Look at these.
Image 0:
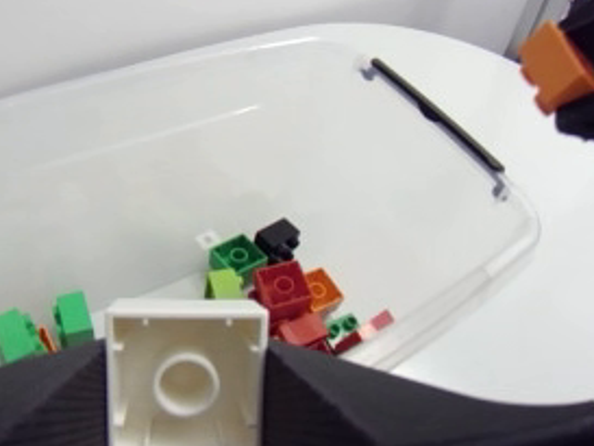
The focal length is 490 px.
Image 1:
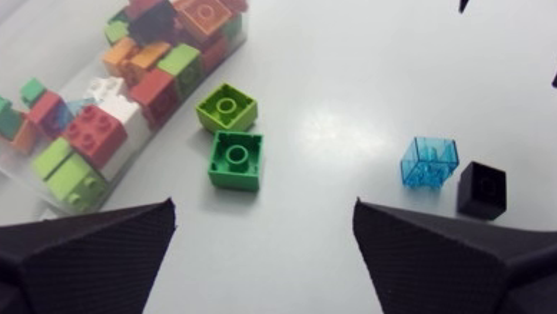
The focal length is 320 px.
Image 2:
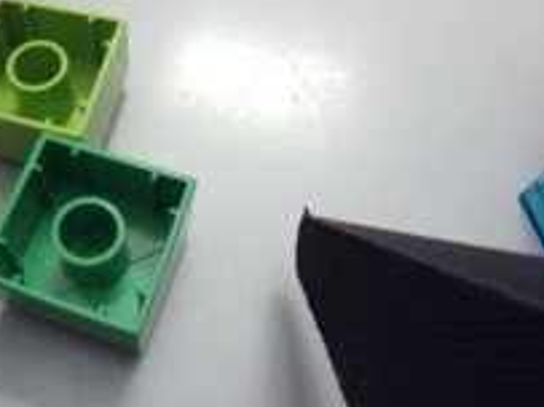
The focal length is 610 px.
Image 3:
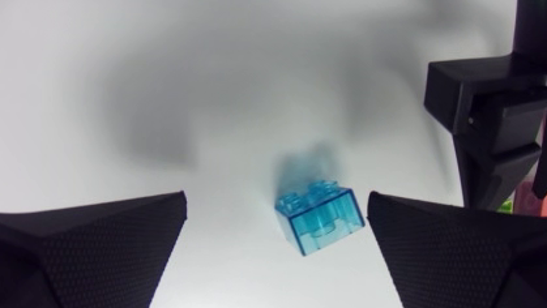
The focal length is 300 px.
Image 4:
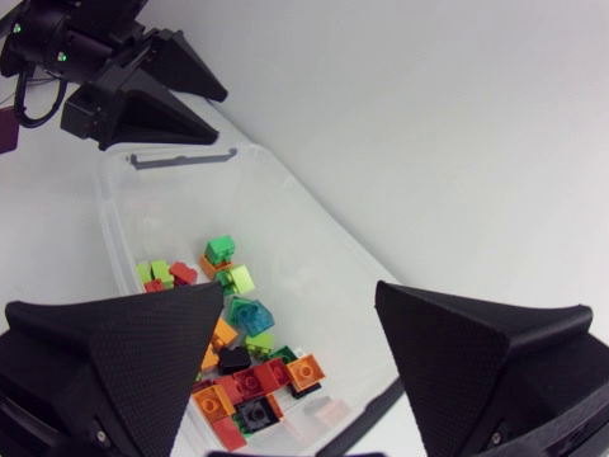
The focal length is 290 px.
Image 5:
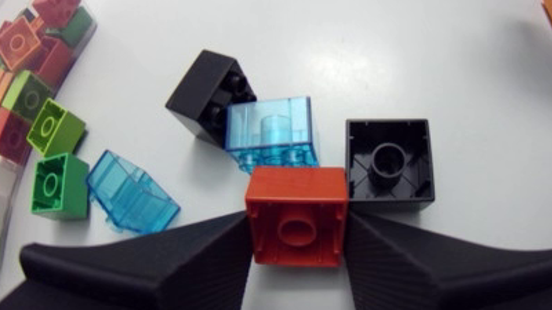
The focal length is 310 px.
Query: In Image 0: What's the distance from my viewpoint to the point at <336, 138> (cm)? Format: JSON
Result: {"estimate_cm": 33.4}
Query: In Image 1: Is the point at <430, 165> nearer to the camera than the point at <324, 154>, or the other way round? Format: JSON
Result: {"estimate": "point at <430, 165>"}
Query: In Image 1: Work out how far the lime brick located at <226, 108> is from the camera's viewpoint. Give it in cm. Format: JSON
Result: {"estimate_cm": 23.4}
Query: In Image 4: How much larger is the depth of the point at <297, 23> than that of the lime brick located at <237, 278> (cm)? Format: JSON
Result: {"estimate_cm": 17.0}
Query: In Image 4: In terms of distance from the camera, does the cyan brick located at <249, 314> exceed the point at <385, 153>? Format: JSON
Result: {"estimate": false}
